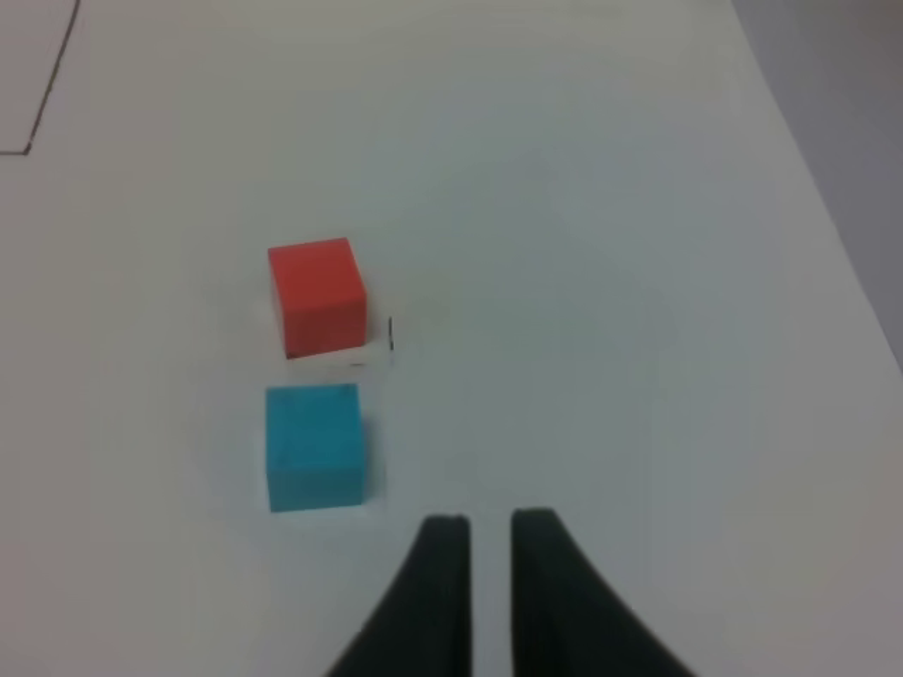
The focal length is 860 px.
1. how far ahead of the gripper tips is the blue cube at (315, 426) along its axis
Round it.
Close to 22 cm.
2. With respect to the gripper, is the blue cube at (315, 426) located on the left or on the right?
Left, I think.
